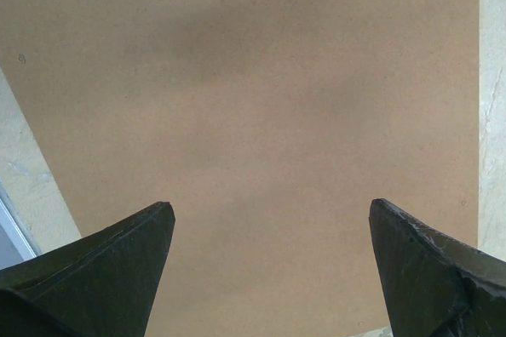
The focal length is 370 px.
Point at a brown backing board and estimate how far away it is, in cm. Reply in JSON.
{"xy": [241, 71], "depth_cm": 24.1}
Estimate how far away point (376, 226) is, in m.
0.138
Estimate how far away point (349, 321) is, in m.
0.334
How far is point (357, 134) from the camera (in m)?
0.268
